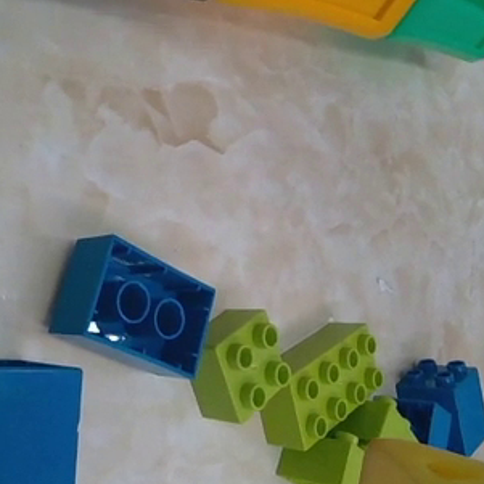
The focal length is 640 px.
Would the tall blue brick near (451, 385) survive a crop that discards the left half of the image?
yes
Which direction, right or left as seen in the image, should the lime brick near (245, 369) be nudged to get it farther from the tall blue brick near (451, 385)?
left
